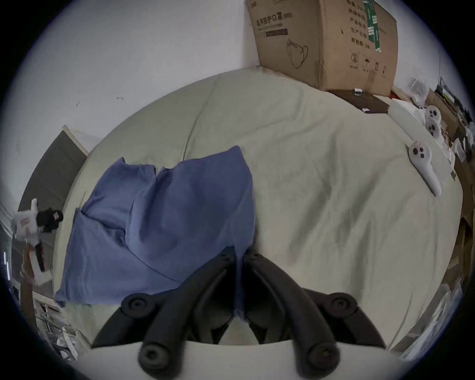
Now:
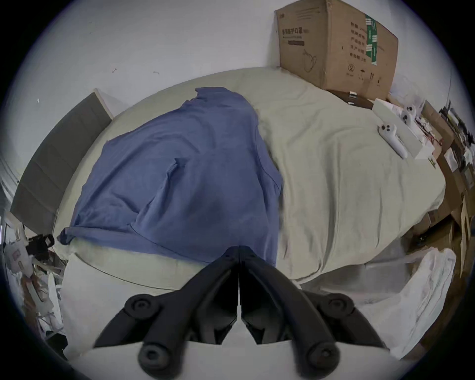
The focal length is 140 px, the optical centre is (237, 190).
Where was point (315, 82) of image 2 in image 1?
[309, 81]
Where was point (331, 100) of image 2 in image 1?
[341, 109]
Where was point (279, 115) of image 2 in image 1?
[270, 165]
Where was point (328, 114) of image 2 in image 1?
[348, 144]
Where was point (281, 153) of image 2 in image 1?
hidden
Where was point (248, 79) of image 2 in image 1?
[221, 89]
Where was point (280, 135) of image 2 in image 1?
[275, 231]
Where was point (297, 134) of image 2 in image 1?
[306, 222]
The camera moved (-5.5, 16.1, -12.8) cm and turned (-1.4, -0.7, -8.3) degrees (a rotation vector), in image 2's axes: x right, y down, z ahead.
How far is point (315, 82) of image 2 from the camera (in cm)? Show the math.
Match in image 1: (309, 81)
Lens distortion: too large to triangulate
Estimated depth: about 46.4 cm
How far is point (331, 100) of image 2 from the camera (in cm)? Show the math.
Match in image 1: (341, 109)
Lens distortion: too large to triangulate
Estimated depth: about 36.7 cm
